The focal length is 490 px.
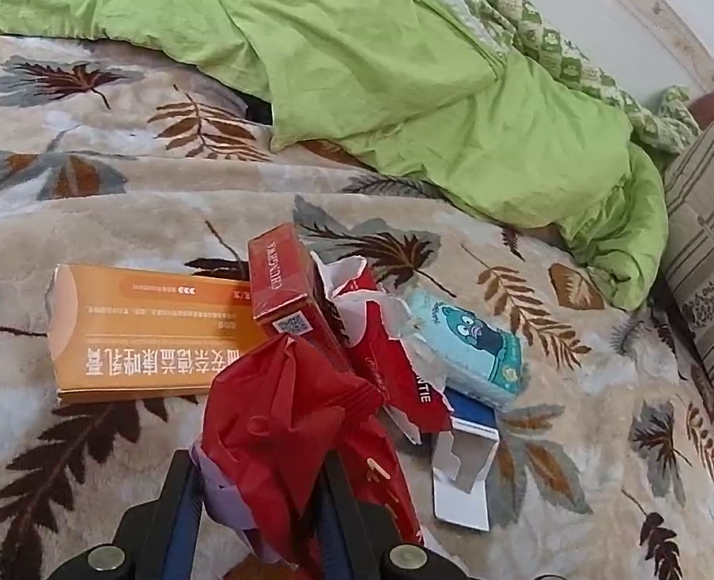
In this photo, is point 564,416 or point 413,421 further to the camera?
point 564,416

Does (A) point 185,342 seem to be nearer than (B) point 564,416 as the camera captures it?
Yes

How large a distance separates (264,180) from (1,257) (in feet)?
0.748

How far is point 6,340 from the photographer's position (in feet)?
0.544

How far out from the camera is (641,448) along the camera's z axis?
385 millimetres

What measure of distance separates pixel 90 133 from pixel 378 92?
301 millimetres

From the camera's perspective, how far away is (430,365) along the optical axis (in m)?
0.211

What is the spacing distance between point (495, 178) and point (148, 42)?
17.38 inches

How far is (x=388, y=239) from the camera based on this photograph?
0.414 m

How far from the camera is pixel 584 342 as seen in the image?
48.1 cm

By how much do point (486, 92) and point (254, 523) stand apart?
635mm

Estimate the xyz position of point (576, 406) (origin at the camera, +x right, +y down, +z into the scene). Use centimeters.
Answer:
(18.7, 9.1, 37.1)

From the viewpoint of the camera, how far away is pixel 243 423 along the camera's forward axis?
0.319 feet

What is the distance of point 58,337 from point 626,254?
72.5cm

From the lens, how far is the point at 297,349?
4.44 inches

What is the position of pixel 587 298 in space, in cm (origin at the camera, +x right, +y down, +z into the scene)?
(32.0, 0.4, 61.8)

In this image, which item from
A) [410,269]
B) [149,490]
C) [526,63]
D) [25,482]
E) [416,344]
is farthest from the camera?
[526,63]

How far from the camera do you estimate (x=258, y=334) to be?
0.678ft

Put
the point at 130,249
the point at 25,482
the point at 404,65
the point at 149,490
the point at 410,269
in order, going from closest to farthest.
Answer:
the point at 25,482 → the point at 149,490 → the point at 130,249 → the point at 410,269 → the point at 404,65

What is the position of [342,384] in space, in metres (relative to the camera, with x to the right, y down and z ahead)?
(-0.003, 0.023, 0.118)

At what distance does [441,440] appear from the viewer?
0.763ft

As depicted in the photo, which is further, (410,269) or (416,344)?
(410,269)

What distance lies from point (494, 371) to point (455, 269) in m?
0.211
